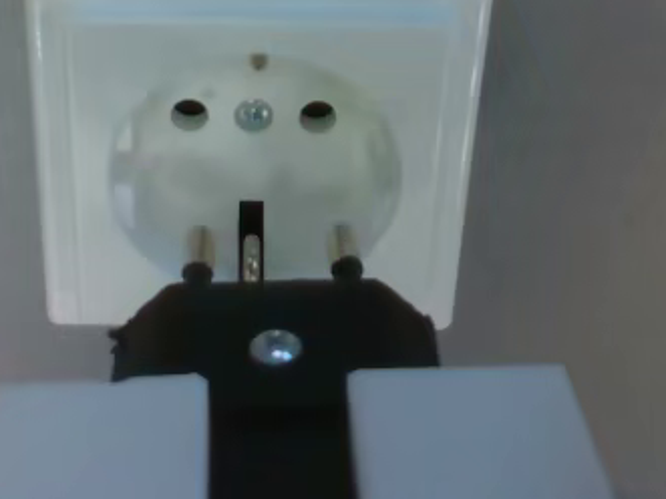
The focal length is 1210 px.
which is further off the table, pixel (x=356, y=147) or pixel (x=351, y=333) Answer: It's pixel (x=351, y=333).
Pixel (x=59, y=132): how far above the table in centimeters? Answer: Its height is 4.9 centimeters.
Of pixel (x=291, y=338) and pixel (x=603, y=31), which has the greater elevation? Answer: It's pixel (x=291, y=338).
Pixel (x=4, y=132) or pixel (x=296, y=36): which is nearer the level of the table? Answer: Pixel (x=4, y=132) is lower.
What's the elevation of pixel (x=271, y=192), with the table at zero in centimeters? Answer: It's 3.4 centimeters up.
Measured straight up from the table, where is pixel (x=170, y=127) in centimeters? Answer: Its height is 3.5 centimeters.
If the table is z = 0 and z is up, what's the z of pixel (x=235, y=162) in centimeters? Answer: Its height is 3.3 centimeters.
